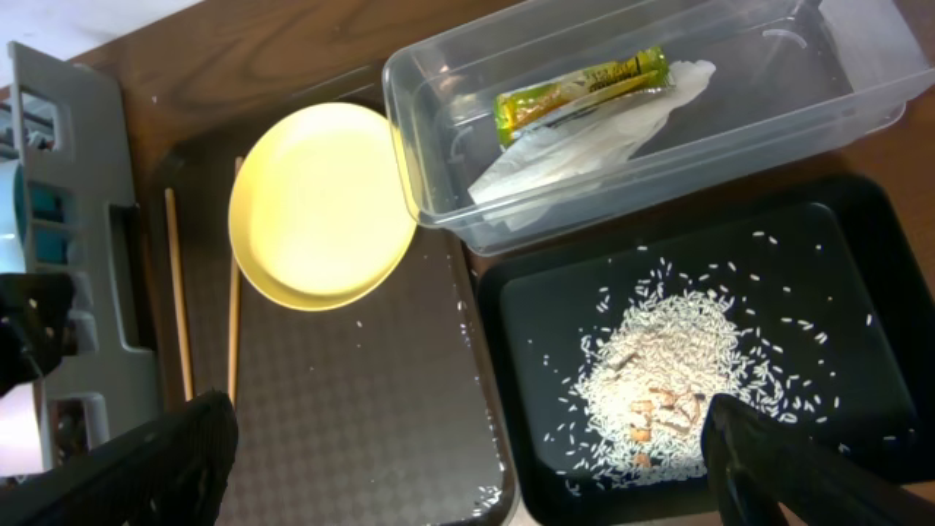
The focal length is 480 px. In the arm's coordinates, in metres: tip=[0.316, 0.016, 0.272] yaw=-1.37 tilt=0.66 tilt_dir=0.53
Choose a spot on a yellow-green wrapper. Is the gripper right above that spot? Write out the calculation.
Yellow-green wrapper: at (523, 104)
Where the gripper would land: (556, 374)
Offset right in the image ≈ -0.017 m
Offset up in the image ≈ 0.210 m
Image right, in the arm's axes = (cos(yaw), sin(yaw)) = (cos(-1.37), sin(-1.37)) = (0.199, -0.980)
Image up, in the arm's axes = (-sin(yaw), cos(yaw)) = (0.980, 0.199)
Move = offset right · image right + offset up · image up = -0.017 · (0.199, -0.980) + 0.210 · (0.980, 0.199) = (0.202, 0.058) m
Goal = tip + move = (0.316, 0.016) + (0.202, 0.058) = (0.518, 0.074) m
Distance to move = √(0.202² + 0.058²) = 0.210 m
Lined up (within 0.02 m)? 0.210 ≥ 0.02, so no
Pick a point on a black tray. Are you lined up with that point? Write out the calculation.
Black tray: at (852, 279)
Where the gripper would land: (556, 374)
Offset right in the image ≈ 0.202 m
Offset up in the image ≈ 0.065 m
Image right, in the arm's axes = (cos(yaw), sin(yaw)) = (cos(-1.37), sin(-1.37)) = (0.199, -0.980)
Image up, in the arm's axes = (-sin(yaw), cos(yaw)) = (0.980, 0.199)
Move = offset right · image right + offset up · image up = 0.202 · (0.199, -0.980) + 0.065 · (0.980, 0.199) = (0.104, -0.185) m
Goal = tip + move = (0.316, 0.016) + (0.104, -0.185) = (0.420, -0.169) m
Distance to move = √(0.104² + (-0.185)²) = 0.212 m
Lined up (within 0.02 m)? 0.212 ≥ 0.02, so no
